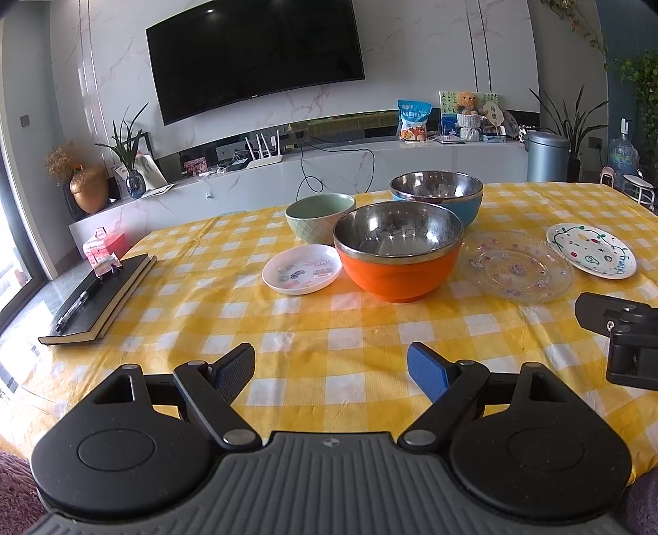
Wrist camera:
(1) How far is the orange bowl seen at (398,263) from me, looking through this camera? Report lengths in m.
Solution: 0.244 m
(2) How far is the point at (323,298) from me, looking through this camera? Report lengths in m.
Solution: 0.323 m
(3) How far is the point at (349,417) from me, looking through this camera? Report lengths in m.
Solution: 0.201 m
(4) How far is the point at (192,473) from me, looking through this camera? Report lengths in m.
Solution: 0.045 m
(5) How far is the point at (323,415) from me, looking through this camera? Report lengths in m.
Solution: 0.205 m
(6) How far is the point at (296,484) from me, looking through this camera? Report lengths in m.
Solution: 0.047 m
